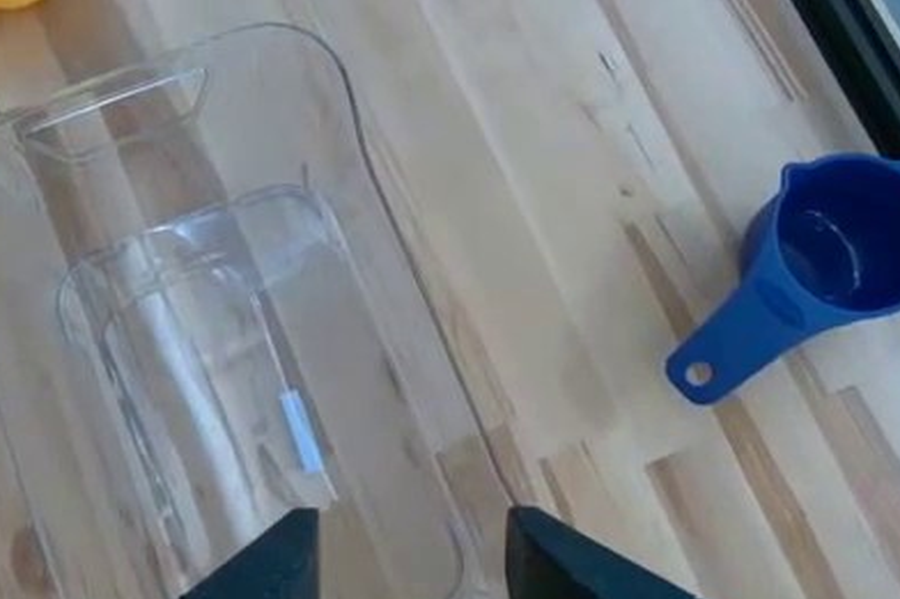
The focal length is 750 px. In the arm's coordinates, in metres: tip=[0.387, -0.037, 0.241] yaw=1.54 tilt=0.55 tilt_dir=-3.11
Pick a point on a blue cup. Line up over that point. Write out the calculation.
Blue cup: pixel (846, 235)
Spot straight below the gripper: (394, 551)
Gap right in the picture ≈ 0.222 m
Gap up in the picture ≈ 0.154 m
Picture right, in the arm's axes = (cos(yaw), sin(yaw)) = (cos(1.54), sin(1.54)) = (0.031, 1.000)
Picture up, in the arm's axes = (-sin(yaw), cos(yaw)) = (-1.000, 0.031)
Move = gap right * picture right + gap up * picture up = 0.222 * (0.031, 1.000) + 0.154 * (-1.000, 0.031) = (-0.147, 0.227) m
Goal = tip + move = (0.387, -0.037) + (-0.147, 0.227) = (0.240, 0.190) m
Distance to move = sqrt((-0.147)^2 + 0.227^2) = 0.270 m
Lined up to begin with (within 0.02 m)? 0.270 >= 0.02, so no
